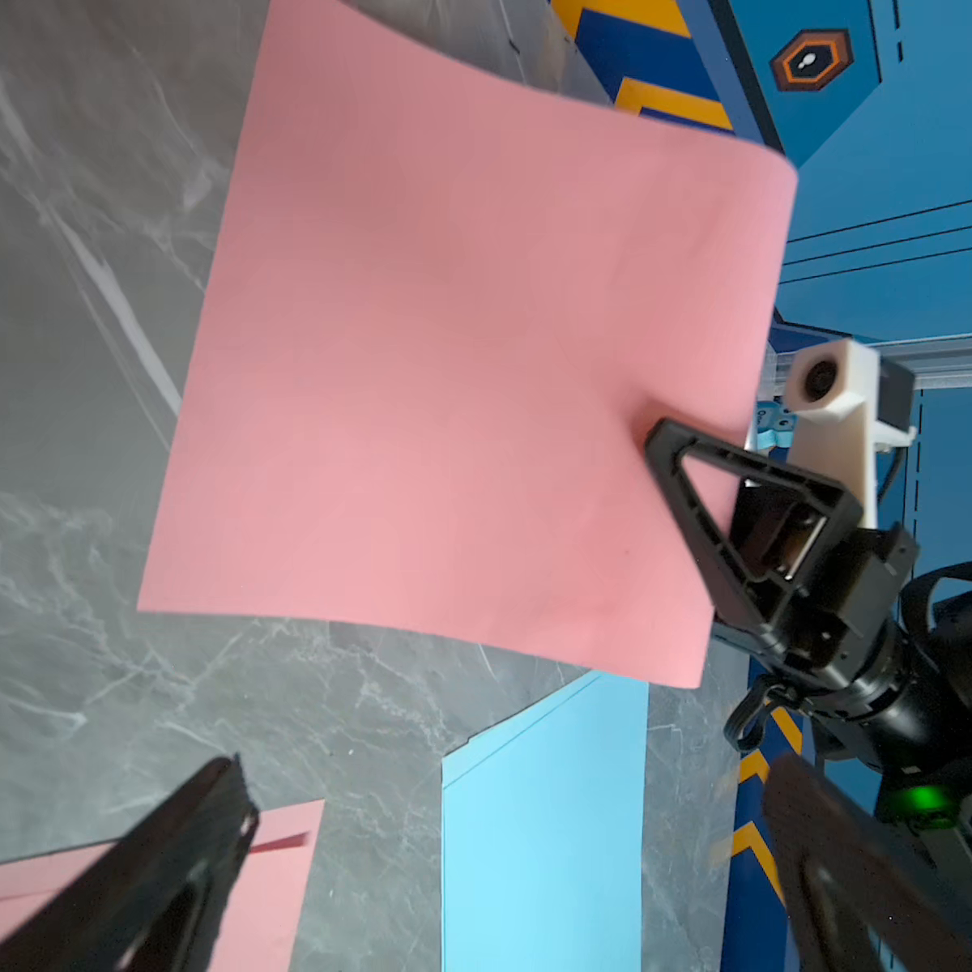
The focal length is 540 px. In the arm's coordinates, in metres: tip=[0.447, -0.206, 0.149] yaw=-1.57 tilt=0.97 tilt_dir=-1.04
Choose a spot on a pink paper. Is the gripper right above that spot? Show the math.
Pink paper: at (496, 265)
Spot straight below the gripper: (192, 634)
Gap right in the image ≈ 0.098 m
Gap up in the image ≈ 0.126 m
Image right, in the arm's axes = (cos(yaw), sin(yaw)) = (cos(-1.57), sin(-1.57)) = (0.001, -1.000)
Image up, in the arm's axes = (-sin(yaw), cos(yaw)) = (1.000, 0.001)
Move = gap right × image right + gap up × image up = 0.098 × (0.001, -1.000) + 0.126 × (1.000, 0.001) = (0.126, -0.098) m
Goal = tip + move = (0.447, -0.206) + (0.126, -0.098) = (0.573, -0.304) m
Distance to move = √(0.126² + (-0.098)²) = 0.160 m
Lined up (within 0.02 m)? 0.160 ≥ 0.02, so no
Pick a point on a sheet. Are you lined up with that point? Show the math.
Sheet: at (545, 781)
Spot straight below the gripper: (192, 634)
Gap right in the image ≈ 0.196 m
Gap up in the image ≈ -0.133 m
Image right, in the arm's axes = (cos(yaw), sin(yaw)) = (cos(-1.57), sin(-1.57)) = (0.001, -1.000)
Image up, in the arm's axes = (-sin(yaw), cos(yaw)) = (1.000, 0.001)
Move = gap right × image right + gap up × image up = 0.196 × (0.001, -1.000) + (-0.133) × (1.000, 0.001) = (-0.133, -0.196) m
Goal = tip + move = (0.447, -0.206) + (-0.133, -0.196) = (0.314, -0.402) m
Distance to move = √((-0.133)² + (-0.196)²) = 0.237 m
Lined up (within 0.02 m)? 0.237 ≥ 0.02, so no
